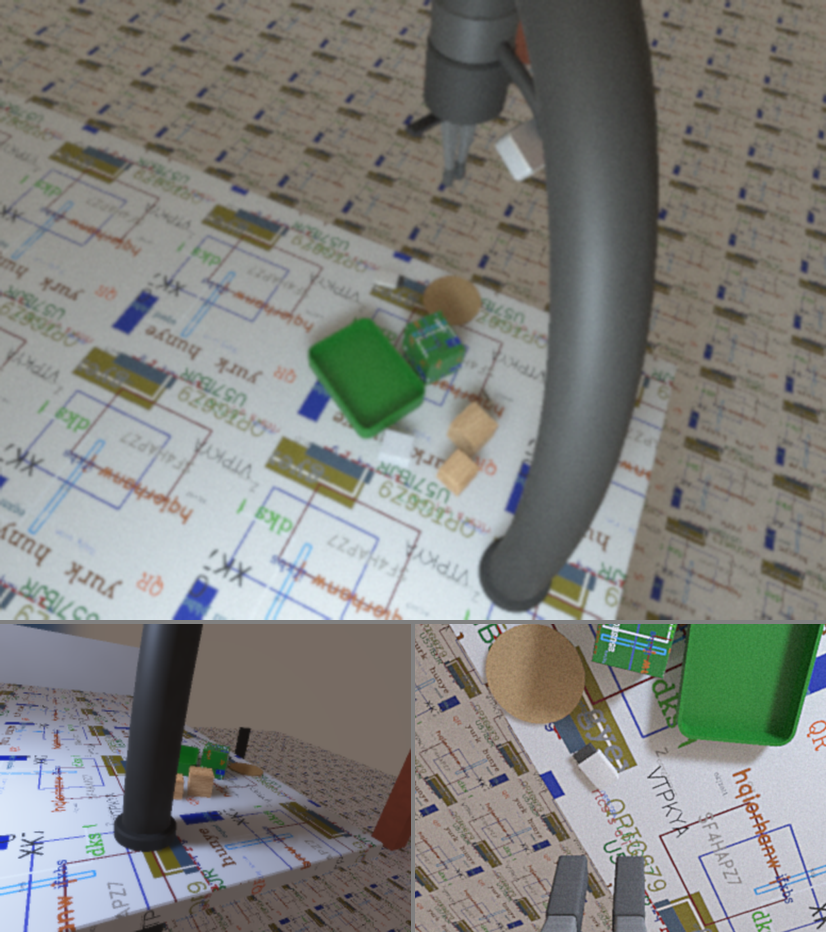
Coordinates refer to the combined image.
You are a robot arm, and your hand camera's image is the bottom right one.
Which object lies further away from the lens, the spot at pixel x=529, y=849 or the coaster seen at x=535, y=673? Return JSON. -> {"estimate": "spot at pixel x=529, y=849"}
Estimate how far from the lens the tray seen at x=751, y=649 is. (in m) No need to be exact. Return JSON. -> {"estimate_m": 0.46}
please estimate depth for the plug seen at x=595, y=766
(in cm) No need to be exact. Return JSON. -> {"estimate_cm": 51}
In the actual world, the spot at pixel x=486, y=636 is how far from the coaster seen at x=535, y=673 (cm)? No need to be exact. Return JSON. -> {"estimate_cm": 5}
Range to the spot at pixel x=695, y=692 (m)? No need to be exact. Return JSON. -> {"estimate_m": 0.47}
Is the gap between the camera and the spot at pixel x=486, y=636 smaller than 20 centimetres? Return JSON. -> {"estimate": false}
